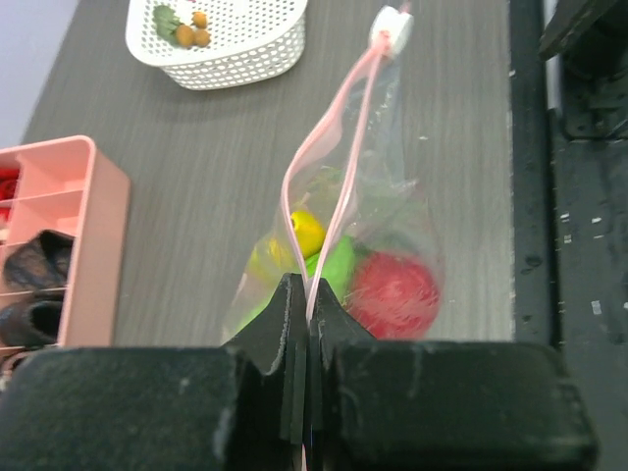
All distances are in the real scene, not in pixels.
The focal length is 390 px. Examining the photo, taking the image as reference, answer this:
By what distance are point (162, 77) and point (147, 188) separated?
185 mm

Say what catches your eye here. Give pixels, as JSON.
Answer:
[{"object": "zipper", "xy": [354, 149]}]

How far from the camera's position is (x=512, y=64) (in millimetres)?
465

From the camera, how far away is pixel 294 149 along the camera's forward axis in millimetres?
483

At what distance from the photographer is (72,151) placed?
0.474 metres

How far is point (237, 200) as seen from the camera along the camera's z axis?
1.563 ft

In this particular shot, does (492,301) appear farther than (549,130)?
No

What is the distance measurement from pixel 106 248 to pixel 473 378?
0.493 m

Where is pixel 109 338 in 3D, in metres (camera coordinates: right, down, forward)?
(-0.238, 0.116, 0.442)

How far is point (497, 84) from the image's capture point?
454 millimetres

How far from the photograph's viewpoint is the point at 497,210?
1.335 feet

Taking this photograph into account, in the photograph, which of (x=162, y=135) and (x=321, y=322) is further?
(x=162, y=135)

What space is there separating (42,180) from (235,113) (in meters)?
0.268

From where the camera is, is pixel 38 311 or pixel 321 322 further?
pixel 38 311

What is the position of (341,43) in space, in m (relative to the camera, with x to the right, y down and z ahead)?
(0.037, -0.264, 0.522)

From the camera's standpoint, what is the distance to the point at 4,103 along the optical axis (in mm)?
569

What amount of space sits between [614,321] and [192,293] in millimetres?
431

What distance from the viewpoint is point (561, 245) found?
0.383 metres
